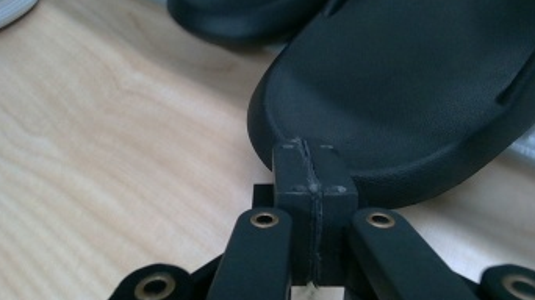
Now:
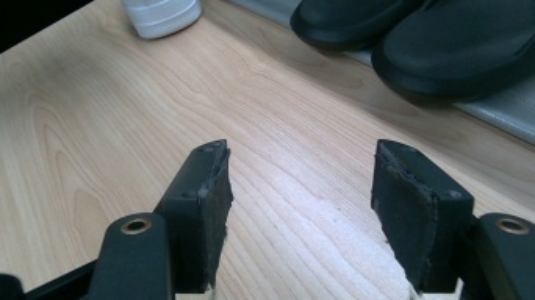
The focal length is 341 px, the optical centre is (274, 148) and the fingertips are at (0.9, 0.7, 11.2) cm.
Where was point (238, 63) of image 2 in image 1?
[100, 75]
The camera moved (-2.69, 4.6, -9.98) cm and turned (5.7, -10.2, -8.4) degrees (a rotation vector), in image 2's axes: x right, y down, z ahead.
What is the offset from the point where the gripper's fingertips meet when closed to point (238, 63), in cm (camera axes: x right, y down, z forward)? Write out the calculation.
In image 1: (100, 75)
Lens distortion: small
With the camera's turn undone = (100, 75) rotated by (-5.7, 10.2, 8.4) degrees = (182, 95)
Parallax in x = 182 − 238 = -56 px
Pixels from centre = 182 − 274 = -92 px
Depth = (focal length × move right − pixels from centre × move ahead) / parallax = (341 × (-2.69) − (-92) × (-9.98)) / (-56) = (-917.29 − 918.16) / (-56) = -1835.45 / (-56) = 32.8 cm
Right of the camera = (x − centre x) × depth / focal length = (238 − 274) × 32.8 / 341 = -3.5 cm
Down from the camera = (y − centre y) × depth / focal length = (63 − 148) × 32.8 / 341 = -8.2 cm
From the fingertips = (right, down, depth) − fingertips = (-3.5, -8.2, 32.8) − (0.9, 0.7, 11.2) = (-4.4, -8.9, 21.6) cm
If I closed now, would that point be between the fingertips? no
